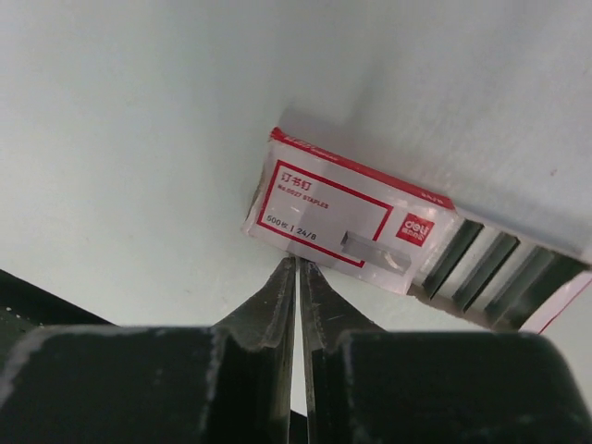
The point at [286, 166] to the point at [172, 70], how far? Give it in inches. No need to be exact. Reply in plain English.
=> Somewhere around 2 inches.
i need the depth for the point at [449, 240]
Give it in inches. No need to be exact. Reply in plain English.
=> It's 5 inches away.
From the camera, how far is the point at [459, 288]? Give it in inches. No need to be exact. Reply in plain English.
=> Estimated at 6 inches.
Tell me if the point at [191, 226] is beyond 10 inches from the camera.
=> no
